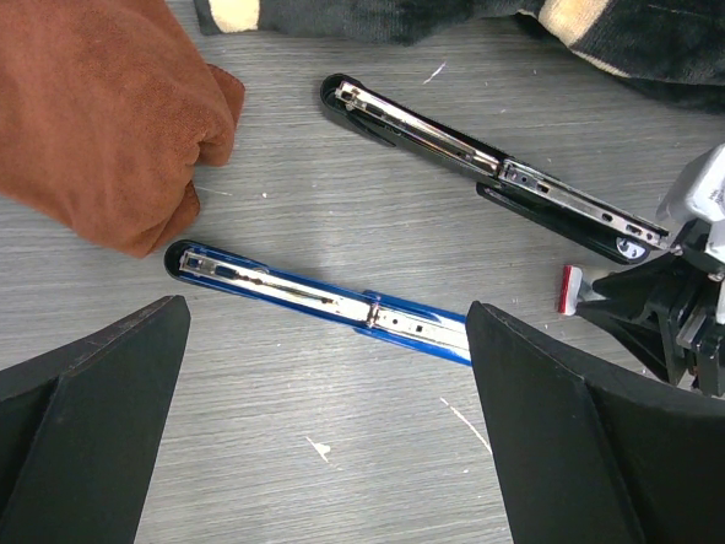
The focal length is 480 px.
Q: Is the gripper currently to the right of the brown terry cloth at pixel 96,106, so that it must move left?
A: yep
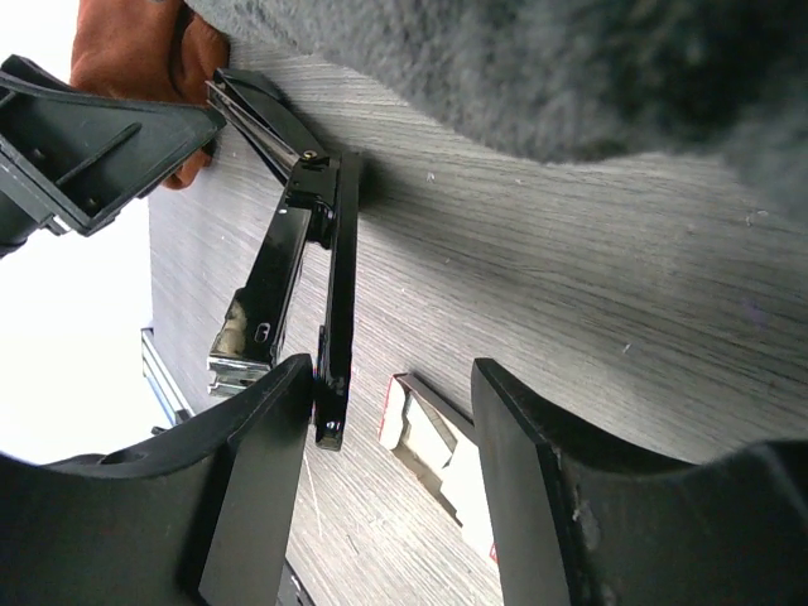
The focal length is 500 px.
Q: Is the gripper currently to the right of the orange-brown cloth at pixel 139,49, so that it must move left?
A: yep
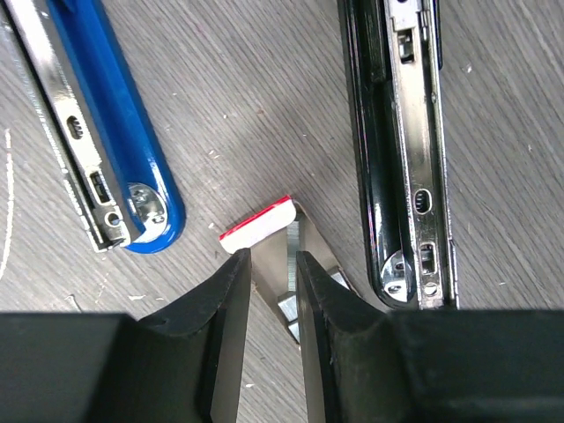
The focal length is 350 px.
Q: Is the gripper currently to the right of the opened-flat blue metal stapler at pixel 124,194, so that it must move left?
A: yep
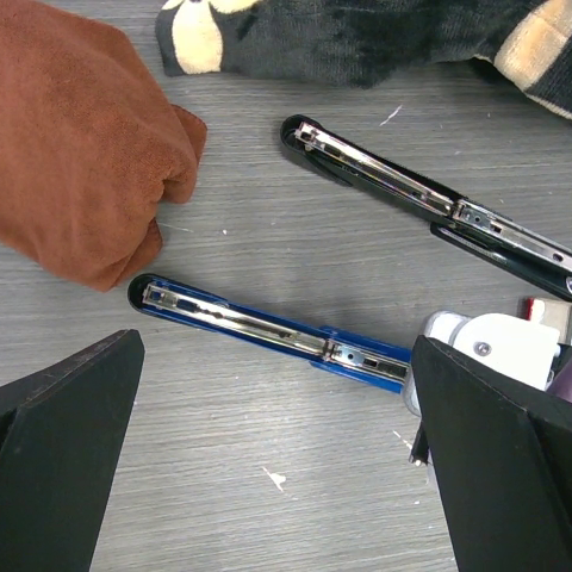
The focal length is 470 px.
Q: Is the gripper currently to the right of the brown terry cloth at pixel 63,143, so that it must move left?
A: yep
